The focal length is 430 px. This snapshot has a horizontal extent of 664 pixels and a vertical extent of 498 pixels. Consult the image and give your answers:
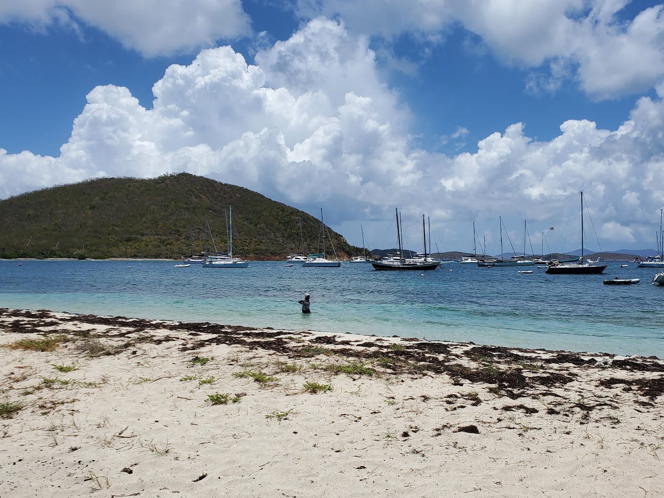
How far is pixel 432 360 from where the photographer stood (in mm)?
10374

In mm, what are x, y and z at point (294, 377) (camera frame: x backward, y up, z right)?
(-8730, -2619, -741)

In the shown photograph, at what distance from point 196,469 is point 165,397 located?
2.95m

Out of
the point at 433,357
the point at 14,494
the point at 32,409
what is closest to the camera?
the point at 14,494

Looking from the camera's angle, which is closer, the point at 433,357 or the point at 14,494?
the point at 14,494

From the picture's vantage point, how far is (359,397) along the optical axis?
7.44 metres

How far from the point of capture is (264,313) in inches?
898

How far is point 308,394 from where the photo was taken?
7.61m

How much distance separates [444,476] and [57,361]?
9.26m

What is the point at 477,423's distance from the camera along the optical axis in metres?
6.16

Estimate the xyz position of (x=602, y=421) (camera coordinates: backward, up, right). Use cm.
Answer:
(-613, -255, 401)

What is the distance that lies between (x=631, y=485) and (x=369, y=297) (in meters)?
28.7

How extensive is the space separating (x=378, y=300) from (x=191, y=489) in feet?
87.5

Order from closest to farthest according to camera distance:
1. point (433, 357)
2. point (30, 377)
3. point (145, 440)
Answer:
point (145, 440) < point (30, 377) < point (433, 357)

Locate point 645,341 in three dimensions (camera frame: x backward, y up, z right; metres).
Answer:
(-14.80, -3.33, 11.23)

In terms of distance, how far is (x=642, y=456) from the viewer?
16.3 ft

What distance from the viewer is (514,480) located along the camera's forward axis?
4501 millimetres

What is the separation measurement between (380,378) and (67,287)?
127ft

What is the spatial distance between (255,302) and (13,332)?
15.5 metres

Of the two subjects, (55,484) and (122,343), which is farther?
(122,343)

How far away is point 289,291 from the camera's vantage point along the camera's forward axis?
124ft

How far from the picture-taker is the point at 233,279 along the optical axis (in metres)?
53.7
